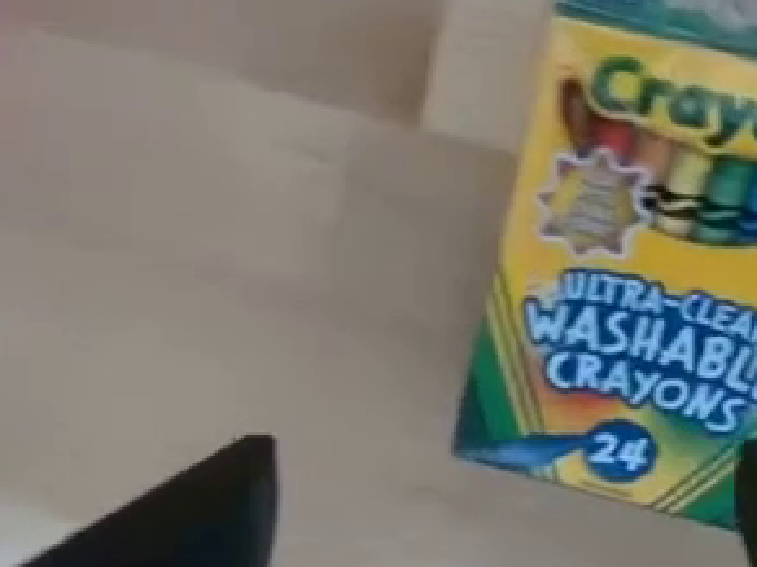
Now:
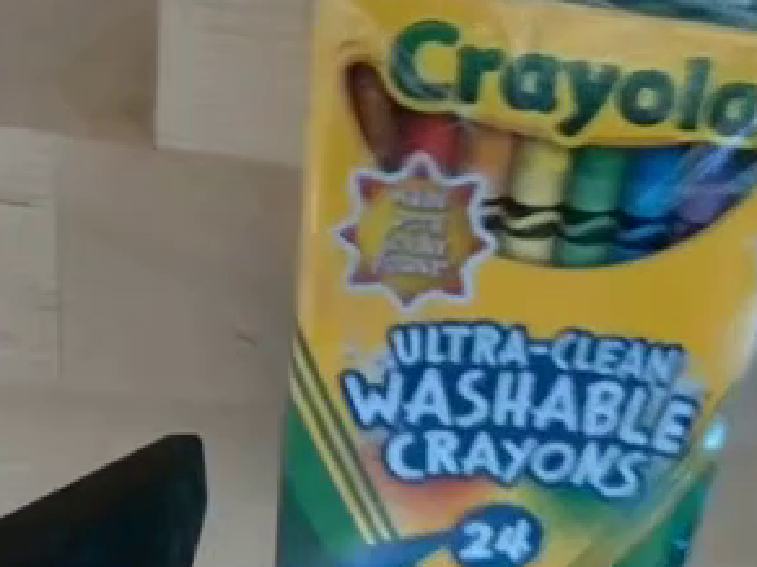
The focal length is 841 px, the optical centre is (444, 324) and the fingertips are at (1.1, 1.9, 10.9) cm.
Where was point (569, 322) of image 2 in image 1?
[696, 285]
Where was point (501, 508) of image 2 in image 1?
[627, 425]
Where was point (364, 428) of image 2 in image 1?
[534, 343]
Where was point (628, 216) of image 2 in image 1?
[751, 211]
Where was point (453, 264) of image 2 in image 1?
[616, 229]
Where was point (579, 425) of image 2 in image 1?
[695, 368]
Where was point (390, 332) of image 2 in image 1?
[563, 273]
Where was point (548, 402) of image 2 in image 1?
[673, 345]
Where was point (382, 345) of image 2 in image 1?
[556, 282]
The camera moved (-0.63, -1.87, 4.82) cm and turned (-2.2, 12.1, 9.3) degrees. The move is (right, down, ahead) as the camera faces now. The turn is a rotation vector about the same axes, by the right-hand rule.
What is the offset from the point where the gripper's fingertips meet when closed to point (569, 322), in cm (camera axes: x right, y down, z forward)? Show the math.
In image 1: (696, 285)
Lens distortion: small
Corrected for the turn = (696, 285) rotated by (2.2, -12.1, -9.3) degrees = (501, 230)
Disparity in y = 230 - 322 = -92 px
Pixels from centre = 230 - 324 = -94 px
Depth = (focal length * move down - pixels from centre * move ahead) / disparity = (841 * (-1.87) - (-94) * 4.82) / (-92) = (-1572.67 - (-453.08)) / (-92) = -1119.59 / (-92) = 12.2 cm
Right of the camera = (x - centre x) * depth / focal length = (569 - 444) * 12.2 / 841 = 1.8 cm
Down from the camera = (y - centre y) * depth / focal length = (322 - 324) * 12.2 / 841 = 0.0 cm
Offset = (right, down, depth) - fingertips = (1.8, 0.0, 12.2) - (1.1, 1.9, 10.9) = (0.7, -1.9, 1.3) cm
Between the fingers? no
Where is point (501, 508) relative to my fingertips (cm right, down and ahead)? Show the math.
In image 1: (627, 425)
Lens distortion: small
Corrected for the turn = (627, 425) rotated by (2.2, -12.1, -9.3) degrees = (458, 375)
Disparity in y = 375 - 508 = -133 px
Pixels from centre = 375 - 324 = 51 px
Depth = (focal length * move down - pixels from centre * move ahead) / disparity = (841 * (-1.87) - 51 * 4.82) / (-133) = (-1572.67 - 245.82) / (-133) = -1818.49 / (-133) = 13.7 cm
Right of the camera = (x - centre x) * depth / focal length = (501 - 444) * 13.7 / 841 = 0.9 cm
Down from the camera = (y - centre y) * depth / focal length = (508 - 324) * 13.7 / 841 = 3.0 cm
Offset = (right, down, depth) - fingertips = (0.9, 3.0, 13.7) - (1.1, 1.9, 10.9) = (-0.2, 1.1, 2.8) cm
Between the fingers? no
